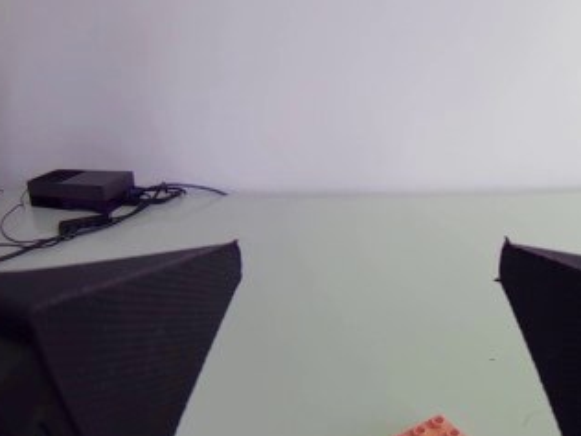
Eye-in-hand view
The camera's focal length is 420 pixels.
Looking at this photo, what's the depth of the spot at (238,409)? 31.2 cm
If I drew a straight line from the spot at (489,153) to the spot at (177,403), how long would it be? 77.1 cm
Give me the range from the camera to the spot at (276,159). 81.3 cm
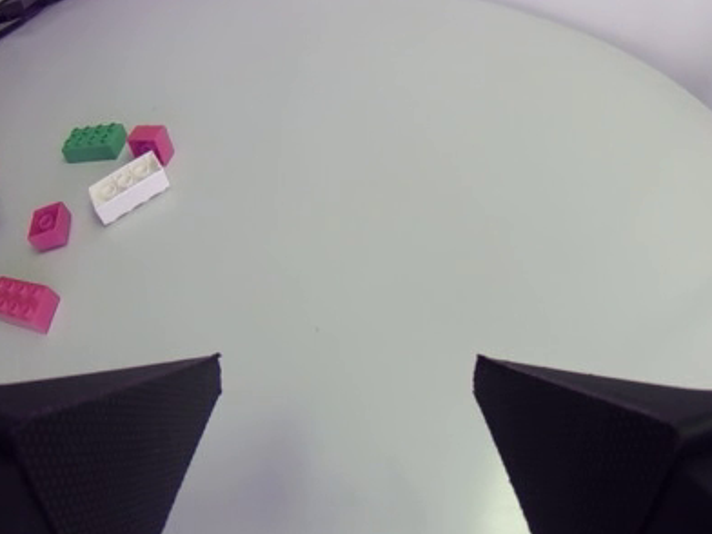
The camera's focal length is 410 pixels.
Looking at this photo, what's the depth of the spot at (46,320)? 23.6 cm
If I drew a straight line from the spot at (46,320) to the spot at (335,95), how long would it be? 32.0 cm
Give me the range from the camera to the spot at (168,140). 31.7 cm
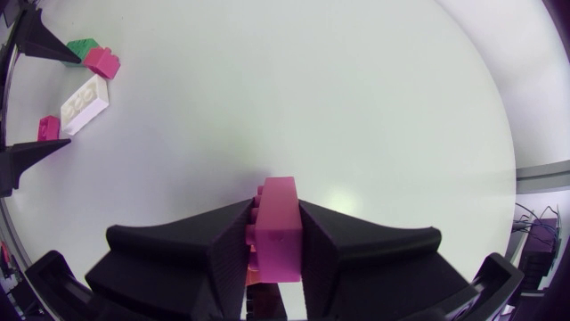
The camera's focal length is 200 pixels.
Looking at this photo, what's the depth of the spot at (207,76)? 16.2 cm
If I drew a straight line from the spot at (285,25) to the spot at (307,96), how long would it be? 8.4 cm
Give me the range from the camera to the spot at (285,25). 17.9 cm
